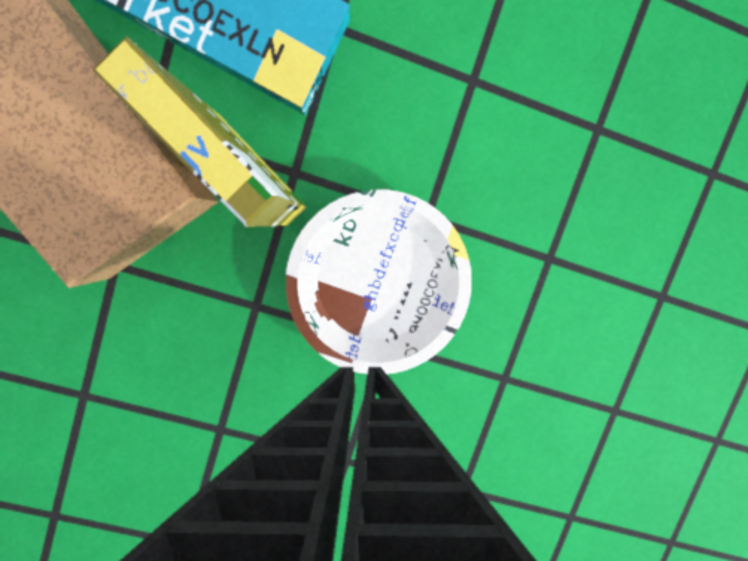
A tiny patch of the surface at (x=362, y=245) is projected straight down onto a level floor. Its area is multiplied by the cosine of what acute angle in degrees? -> 0 degrees.
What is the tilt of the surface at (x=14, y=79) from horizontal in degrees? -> 0 degrees.
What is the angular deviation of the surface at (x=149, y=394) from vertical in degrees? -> 90 degrees.
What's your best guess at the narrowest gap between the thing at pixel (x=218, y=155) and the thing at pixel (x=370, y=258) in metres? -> 0.005m.
